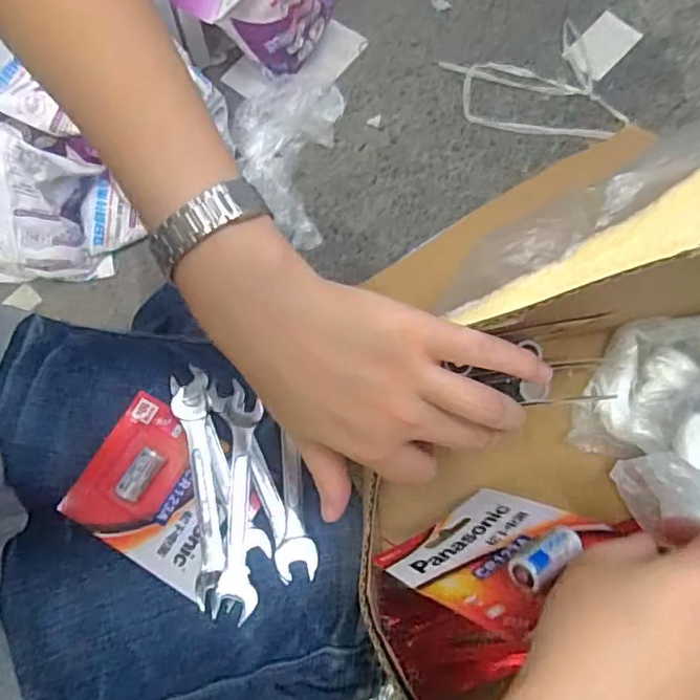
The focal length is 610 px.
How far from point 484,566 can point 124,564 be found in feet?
0.75

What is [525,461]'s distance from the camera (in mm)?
389

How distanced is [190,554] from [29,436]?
140 millimetres

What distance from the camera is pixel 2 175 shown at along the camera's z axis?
76.5 centimetres

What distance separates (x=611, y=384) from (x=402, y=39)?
0.87m

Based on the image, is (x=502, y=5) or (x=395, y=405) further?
(x=502, y=5)

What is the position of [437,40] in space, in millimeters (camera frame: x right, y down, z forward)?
(150, -530, 1042)

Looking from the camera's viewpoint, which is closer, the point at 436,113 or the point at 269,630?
the point at 269,630

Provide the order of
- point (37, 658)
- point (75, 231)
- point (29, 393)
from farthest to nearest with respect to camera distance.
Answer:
1. point (75, 231)
2. point (29, 393)
3. point (37, 658)

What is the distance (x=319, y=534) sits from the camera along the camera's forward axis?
391 mm

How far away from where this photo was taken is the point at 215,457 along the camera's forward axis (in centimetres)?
40.4

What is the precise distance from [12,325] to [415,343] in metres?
0.33

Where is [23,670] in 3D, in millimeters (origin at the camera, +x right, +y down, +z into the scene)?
(-196, 193, 366)

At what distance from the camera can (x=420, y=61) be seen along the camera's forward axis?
1.01 m

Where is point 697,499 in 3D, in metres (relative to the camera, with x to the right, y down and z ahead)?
(0.169, 0.073, 0.296)

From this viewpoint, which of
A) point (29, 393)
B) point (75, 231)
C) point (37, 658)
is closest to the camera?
point (37, 658)

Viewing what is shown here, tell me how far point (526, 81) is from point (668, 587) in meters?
0.95

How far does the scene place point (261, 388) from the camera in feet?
0.84

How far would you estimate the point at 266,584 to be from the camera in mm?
381

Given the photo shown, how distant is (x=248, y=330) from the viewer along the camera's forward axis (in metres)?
0.24

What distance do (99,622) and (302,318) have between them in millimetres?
258

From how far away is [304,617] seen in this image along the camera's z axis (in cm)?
38.2
